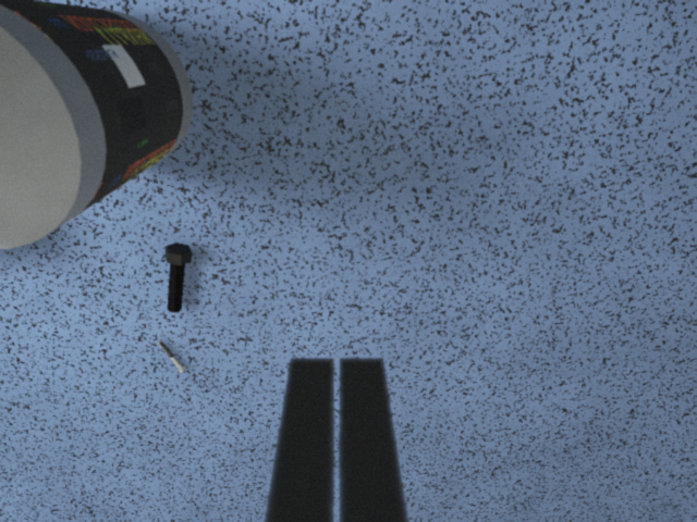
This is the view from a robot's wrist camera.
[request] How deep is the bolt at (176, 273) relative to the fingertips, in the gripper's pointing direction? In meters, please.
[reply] 0.160 m.
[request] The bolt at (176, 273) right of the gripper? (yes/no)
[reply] No.
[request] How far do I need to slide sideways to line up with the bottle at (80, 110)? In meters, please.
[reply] 0.070 m to the left.
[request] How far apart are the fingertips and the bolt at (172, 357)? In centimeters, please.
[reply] 23.0 cm.
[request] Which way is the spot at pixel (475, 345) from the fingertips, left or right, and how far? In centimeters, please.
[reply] 8.6 cm to the right.
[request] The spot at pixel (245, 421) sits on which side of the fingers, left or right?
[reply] Left.
